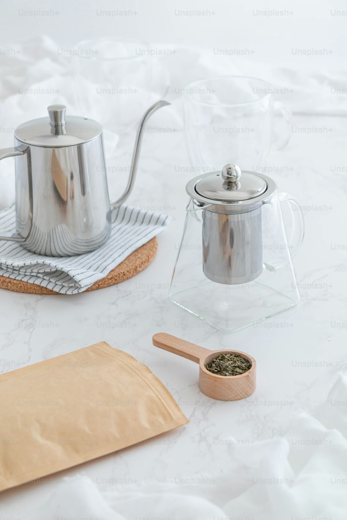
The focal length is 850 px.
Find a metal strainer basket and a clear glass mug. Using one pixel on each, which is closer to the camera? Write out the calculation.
Metal strainer basket: at (230, 224), depth ≈ 71.4 cm
Clear glass mug: at (233, 121), depth ≈ 95.6 cm
Compare the depths: 71.4 < 95.6
Closer: metal strainer basket
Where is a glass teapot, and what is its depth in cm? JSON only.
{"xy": [235, 250], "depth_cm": 72.3}
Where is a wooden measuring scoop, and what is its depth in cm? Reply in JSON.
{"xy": [207, 377], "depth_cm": 67.1}
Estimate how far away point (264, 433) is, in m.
0.647
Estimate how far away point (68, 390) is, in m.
0.655
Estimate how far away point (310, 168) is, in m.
1.079
